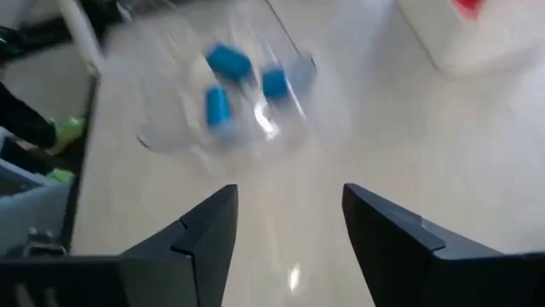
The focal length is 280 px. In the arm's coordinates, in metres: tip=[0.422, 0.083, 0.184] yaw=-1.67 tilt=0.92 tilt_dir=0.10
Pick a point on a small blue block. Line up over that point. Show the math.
Small blue block: pixel (227, 60)
Spot straight below the gripper: (331, 266)
Gap right in the picture ≈ -0.103 m
Gap up in the picture ≈ 0.247 m
Picture right, in the arm's axes = (cos(yaw), sin(yaw)) = (cos(-1.67), sin(-1.67)) = (-0.099, -0.995)
Picture up, in the arm's axes = (-sin(yaw), cos(yaw)) = (0.995, -0.099)
Move = gap right × picture right + gap up × picture up = -0.103 × (-0.099, -0.995) + 0.247 × (0.995, -0.099) = (0.256, 0.078) m
Target = tip + move = (0.422, 0.083) + (0.256, 0.078) = (0.678, 0.161) m
Distance to move = √(0.256² + 0.078²) = 0.268 m
Already lined up (within 0.02 m)? 0.268 ≥ 0.02, so no
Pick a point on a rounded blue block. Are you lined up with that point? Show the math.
Rounded blue block: pixel (218, 109)
Spot straight below the gripper: (331, 266)
Gap right in the picture ≈ -0.109 m
Gap up in the picture ≈ 0.169 m
Picture right, in the arm's axes = (cos(yaw), sin(yaw)) = (cos(-1.67), sin(-1.67)) = (-0.099, -0.995)
Picture up, in the arm's axes = (-sin(yaw), cos(yaw)) = (0.995, -0.099)
Move = gap right × picture right + gap up × picture up = -0.109 × (-0.099, -0.995) + 0.169 × (0.995, -0.099) = (0.179, 0.092) m
Target = tip + move = (0.422, 0.083) + (0.179, 0.092) = (0.601, 0.175) m
Distance to move = √(0.179² + 0.092²) = 0.201 m
Lined up (within 0.02 m)? 0.201 ≥ 0.02, so no
